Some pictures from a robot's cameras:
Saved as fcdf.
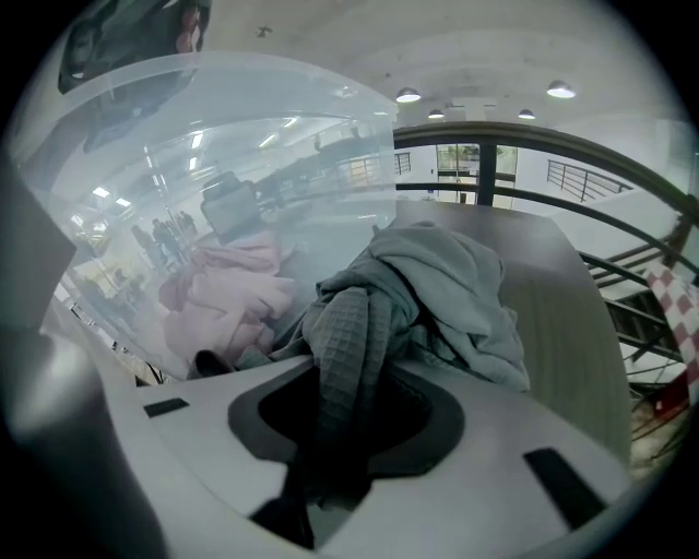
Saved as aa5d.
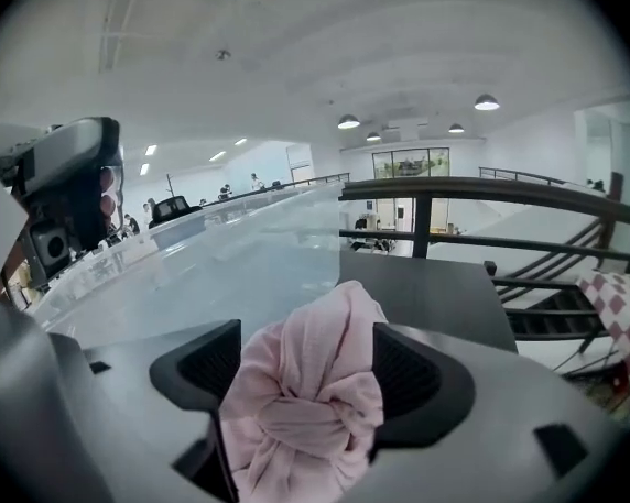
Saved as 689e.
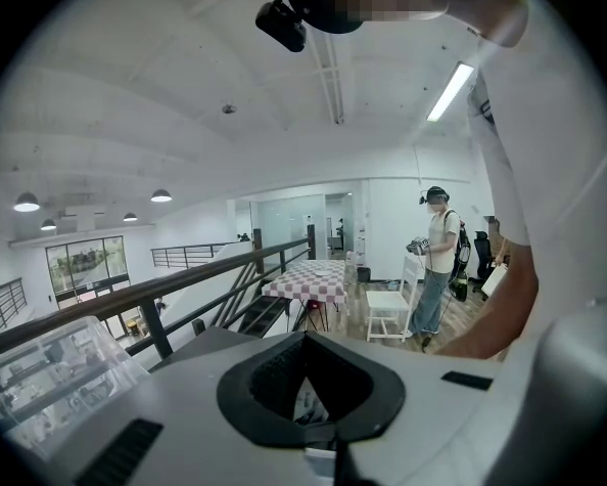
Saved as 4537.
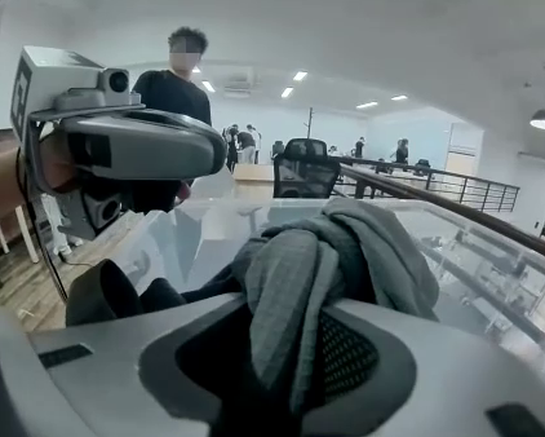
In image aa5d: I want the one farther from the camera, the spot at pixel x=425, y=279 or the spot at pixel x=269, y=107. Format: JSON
{"estimate": "spot at pixel x=269, y=107"}

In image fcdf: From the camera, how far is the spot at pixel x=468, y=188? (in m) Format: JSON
{"estimate_m": 0.507}

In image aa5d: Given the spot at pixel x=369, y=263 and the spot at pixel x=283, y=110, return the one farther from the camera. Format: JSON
{"estimate": "spot at pixel x=283, y=110"}

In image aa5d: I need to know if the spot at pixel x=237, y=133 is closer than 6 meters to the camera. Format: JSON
{"estimate": true}

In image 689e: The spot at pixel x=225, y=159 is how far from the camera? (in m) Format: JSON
{"estimate_m": 3.444}

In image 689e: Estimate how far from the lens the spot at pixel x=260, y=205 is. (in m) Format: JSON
{"estimate_m": 5.105}

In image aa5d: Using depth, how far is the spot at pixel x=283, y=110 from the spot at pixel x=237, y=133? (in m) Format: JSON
{"estimate_m": 1.505}

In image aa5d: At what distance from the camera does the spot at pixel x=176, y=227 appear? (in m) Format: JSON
{"estimate_m": 0.394}

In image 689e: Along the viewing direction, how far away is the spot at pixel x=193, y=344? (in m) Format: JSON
{"estimate_m": 0.478}

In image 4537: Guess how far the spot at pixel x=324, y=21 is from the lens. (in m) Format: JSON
{"estimate_m": 1.766}

